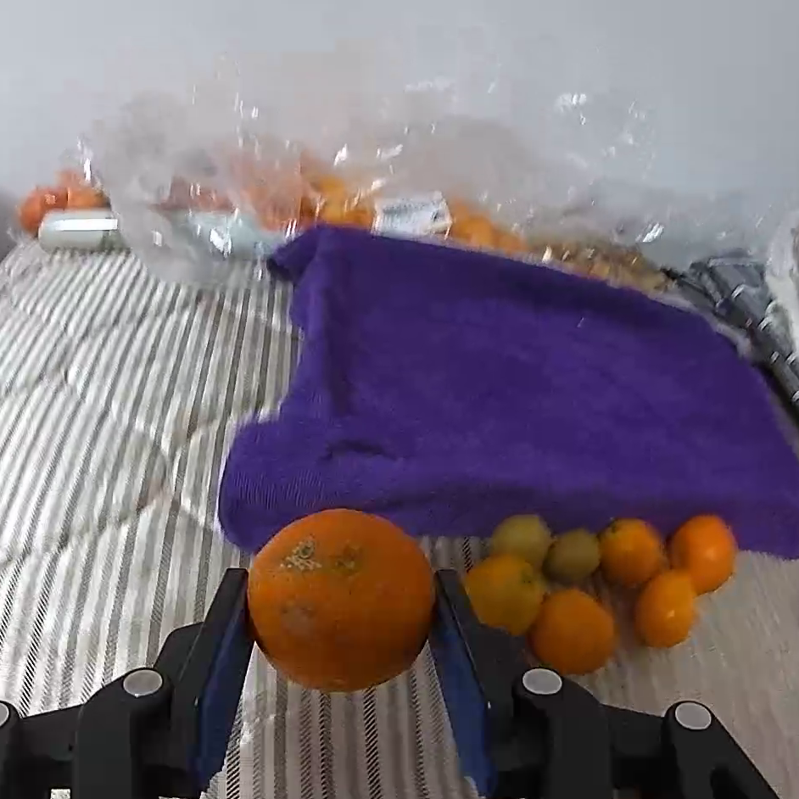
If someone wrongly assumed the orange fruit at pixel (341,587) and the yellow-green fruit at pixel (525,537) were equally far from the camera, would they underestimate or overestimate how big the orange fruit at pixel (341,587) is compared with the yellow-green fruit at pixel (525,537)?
overestimate
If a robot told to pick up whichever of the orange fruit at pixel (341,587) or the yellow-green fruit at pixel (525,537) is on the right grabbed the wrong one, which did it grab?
the orange fruit
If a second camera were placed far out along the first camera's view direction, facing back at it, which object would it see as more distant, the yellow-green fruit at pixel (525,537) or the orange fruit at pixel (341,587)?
the orange fruit
